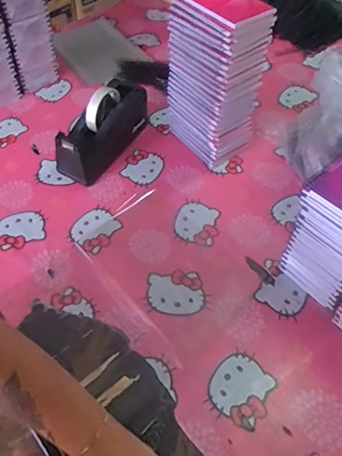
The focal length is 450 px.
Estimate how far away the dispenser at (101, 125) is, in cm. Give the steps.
Edges: (142, 86), (63, 175)
Actual span ≈ 21.8 cm
Span in the image = √((142 − 63)² + (175 − 86)²) = 119 px
Distance = focal length × actual span / span in the image = 450 × 21.8 / 119 = 82.4 cm
